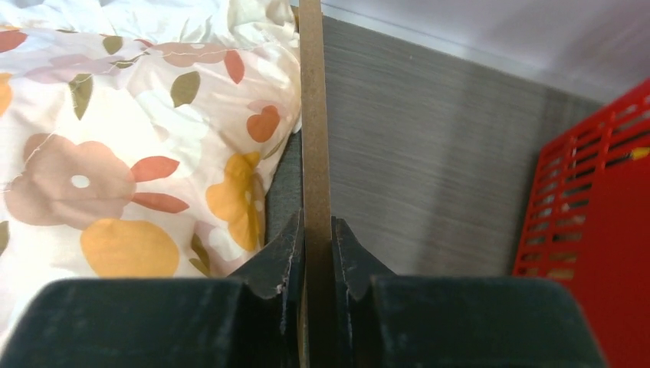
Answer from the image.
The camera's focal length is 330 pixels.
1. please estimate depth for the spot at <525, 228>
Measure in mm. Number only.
367
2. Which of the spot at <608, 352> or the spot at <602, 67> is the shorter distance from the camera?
spot at <608, 352>
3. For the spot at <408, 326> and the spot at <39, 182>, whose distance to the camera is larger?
spot at <39, 182>
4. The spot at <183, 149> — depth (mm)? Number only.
215
